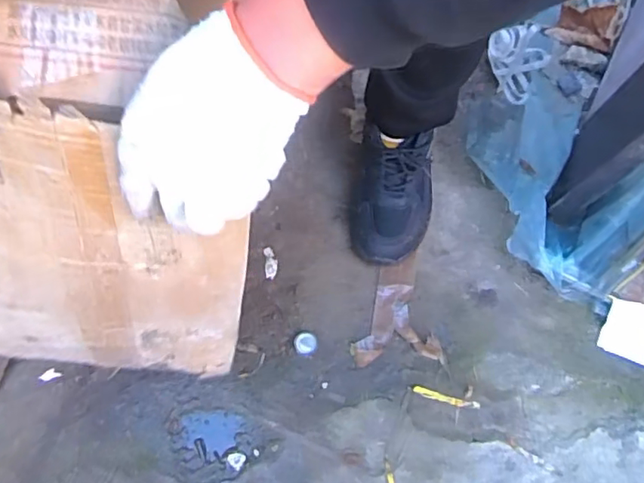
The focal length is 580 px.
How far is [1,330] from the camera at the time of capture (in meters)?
0.525

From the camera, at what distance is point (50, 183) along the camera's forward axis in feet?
1.229

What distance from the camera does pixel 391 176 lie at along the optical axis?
29.14 inches

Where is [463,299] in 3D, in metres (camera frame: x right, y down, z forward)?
(0.187, 0.078, 0.763)

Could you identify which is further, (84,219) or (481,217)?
(481,217)

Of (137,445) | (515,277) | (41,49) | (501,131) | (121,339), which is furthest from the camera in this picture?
(501,131)

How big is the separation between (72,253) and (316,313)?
38.2 cm

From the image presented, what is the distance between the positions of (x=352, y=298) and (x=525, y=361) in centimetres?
23.5

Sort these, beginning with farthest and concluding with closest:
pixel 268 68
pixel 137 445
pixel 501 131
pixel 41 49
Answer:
pixel 501 131 → pixel 137 445 → pixel 41 49 → pixel 268 68

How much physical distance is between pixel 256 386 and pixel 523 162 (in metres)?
0.481

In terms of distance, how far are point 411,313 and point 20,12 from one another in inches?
22.08

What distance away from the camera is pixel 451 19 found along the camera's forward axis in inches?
9.20

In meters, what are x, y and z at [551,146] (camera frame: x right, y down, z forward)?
(0.326, -0.135, 0.818)

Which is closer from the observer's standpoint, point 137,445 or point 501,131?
point 137,445

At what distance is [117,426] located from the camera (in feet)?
2.302

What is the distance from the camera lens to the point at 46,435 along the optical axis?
0.695 metres

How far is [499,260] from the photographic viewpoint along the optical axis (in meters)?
0.779

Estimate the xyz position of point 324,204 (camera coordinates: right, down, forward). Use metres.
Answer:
(0.003, -0.052, 0.796)

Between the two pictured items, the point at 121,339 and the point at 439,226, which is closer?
the point at 121,339

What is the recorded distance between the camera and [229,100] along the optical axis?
0.303 m

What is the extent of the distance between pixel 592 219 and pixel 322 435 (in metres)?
0.433

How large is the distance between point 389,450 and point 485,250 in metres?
0.292

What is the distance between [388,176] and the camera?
0.740 metres
